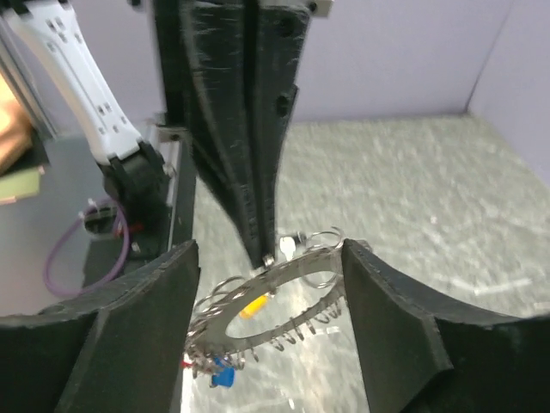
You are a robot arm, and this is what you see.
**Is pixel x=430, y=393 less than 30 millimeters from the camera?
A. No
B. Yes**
A.

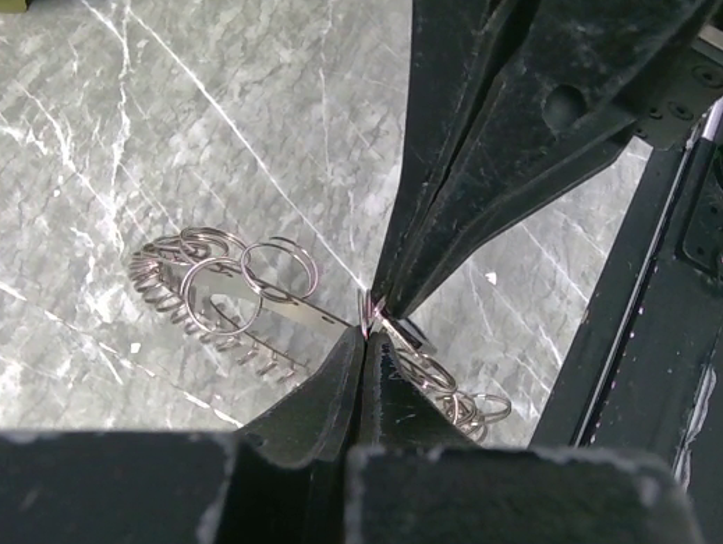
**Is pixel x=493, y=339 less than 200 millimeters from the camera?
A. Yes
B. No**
B.

